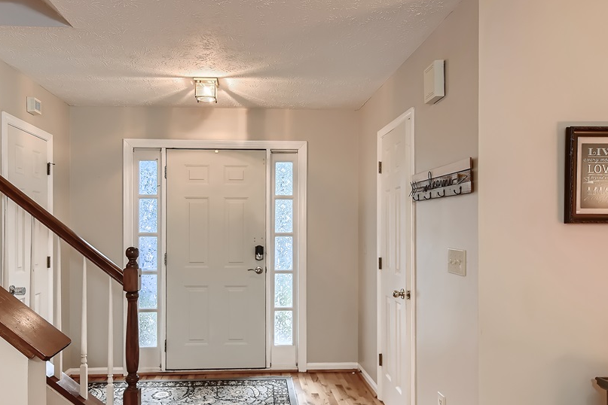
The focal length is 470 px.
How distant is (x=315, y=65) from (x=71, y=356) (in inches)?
119

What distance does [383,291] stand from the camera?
11.2 feet

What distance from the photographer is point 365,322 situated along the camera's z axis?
3.95 m

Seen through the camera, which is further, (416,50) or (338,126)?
(338,126)

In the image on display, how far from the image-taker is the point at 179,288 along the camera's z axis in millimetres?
3952

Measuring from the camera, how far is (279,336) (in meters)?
4.10

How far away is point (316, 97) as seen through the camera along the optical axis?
3.73 metres

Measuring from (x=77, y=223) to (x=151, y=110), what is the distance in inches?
45.3

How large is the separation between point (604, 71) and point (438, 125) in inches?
27.3

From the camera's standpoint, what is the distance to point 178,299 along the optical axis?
3.95 meters

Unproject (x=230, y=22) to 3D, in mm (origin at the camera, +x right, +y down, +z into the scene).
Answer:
(-365, -879, 2288)

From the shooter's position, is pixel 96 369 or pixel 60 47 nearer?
pixel 60 47

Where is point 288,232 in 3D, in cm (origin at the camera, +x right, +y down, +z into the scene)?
(-14, 27, 412)

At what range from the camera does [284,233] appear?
411cm

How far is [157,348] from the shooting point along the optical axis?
3925mm

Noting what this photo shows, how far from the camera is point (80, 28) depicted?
230cm

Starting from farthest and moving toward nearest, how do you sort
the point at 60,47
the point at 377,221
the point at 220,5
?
the point at 377,221
the point at 60,47
the point at 220,5

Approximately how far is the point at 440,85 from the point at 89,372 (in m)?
3.51

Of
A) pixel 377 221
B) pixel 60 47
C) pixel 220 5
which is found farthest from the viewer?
pixel 377 221

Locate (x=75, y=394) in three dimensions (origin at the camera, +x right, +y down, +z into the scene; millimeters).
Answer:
(-1169, 986, 2280)

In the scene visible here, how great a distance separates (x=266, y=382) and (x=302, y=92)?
2316 mm

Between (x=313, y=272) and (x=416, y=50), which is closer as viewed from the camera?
(x=416, y=50)

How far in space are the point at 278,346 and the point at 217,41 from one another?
8.71 ft
